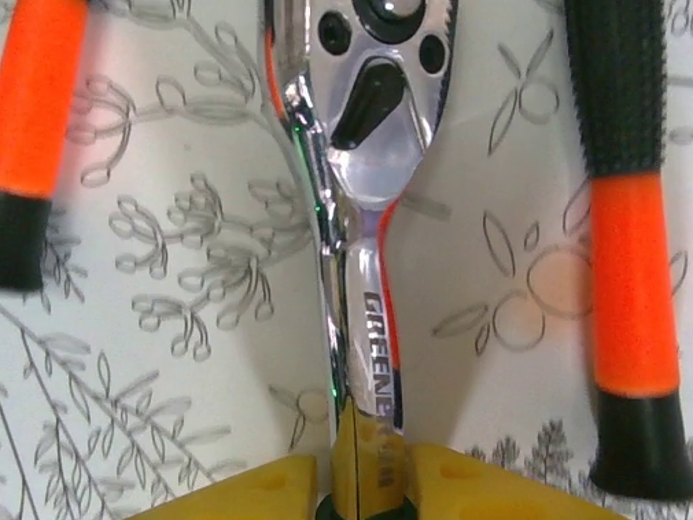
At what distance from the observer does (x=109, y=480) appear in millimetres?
99

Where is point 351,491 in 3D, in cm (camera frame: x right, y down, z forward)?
(0.1, 3.4, 7.8)

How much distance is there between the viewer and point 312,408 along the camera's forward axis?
0.309ft

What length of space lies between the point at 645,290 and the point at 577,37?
39 millimetres

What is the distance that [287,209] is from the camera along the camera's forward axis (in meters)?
0.091

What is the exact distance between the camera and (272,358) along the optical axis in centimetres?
9.4

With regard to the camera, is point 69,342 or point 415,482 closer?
point 415,482

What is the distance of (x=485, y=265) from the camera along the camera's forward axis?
8.9 cm

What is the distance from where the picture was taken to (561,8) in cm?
8.5

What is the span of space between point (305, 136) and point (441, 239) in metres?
0.030

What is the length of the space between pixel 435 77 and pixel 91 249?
65mm

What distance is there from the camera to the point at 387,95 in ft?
0.244

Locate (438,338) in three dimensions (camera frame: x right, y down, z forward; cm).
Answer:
(1.6, 1.3, 9.1)

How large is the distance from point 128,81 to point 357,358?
6.1 centimetres

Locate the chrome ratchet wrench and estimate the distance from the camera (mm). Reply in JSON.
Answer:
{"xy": [369, 66], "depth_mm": 73}

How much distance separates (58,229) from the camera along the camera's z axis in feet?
0.312
